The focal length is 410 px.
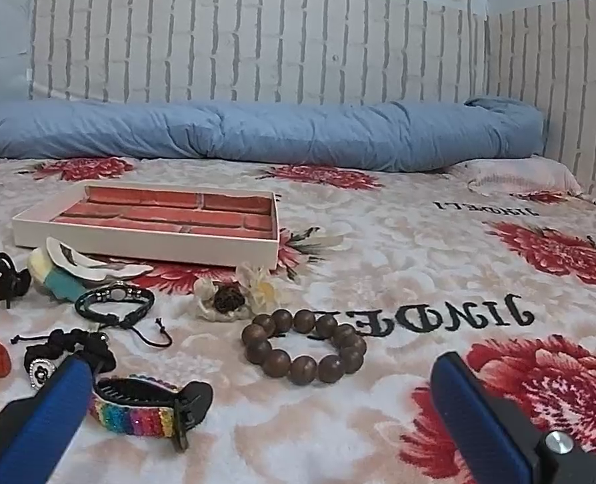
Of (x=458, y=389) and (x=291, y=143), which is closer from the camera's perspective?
(x=458, y=389)

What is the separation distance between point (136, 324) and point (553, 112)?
1.34m

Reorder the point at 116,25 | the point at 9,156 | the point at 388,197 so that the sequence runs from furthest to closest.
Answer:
the point at 116,25 → the point at 9,156 → the point at 388,197

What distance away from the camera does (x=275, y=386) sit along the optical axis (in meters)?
0.26

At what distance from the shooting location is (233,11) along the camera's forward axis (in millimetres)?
1299

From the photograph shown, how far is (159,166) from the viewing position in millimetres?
940

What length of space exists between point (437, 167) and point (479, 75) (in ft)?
2.32

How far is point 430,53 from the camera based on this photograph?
4.729ft

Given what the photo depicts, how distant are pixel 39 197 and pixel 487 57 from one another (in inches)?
64.90

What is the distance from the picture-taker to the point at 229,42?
1338 mm

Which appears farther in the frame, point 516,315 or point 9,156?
point 9,156

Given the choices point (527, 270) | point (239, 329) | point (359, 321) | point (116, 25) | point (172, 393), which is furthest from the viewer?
point (116, 25)

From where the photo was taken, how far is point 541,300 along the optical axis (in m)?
0.41

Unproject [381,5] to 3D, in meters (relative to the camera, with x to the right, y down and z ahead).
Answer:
(0.337, -0.892, 1.354)

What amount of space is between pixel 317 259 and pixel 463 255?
0.685 ft

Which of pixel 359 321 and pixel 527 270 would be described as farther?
pixel 527 270

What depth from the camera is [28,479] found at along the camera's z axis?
62mm

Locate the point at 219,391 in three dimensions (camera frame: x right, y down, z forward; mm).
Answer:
(-48, 96, 246)

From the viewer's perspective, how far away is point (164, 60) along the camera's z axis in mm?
1325

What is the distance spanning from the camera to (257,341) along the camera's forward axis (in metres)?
0.29

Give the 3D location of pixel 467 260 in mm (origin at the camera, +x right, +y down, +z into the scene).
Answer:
(229, 25, 522)

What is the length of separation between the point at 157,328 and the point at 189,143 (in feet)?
2.62

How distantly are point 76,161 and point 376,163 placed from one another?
2.593ft
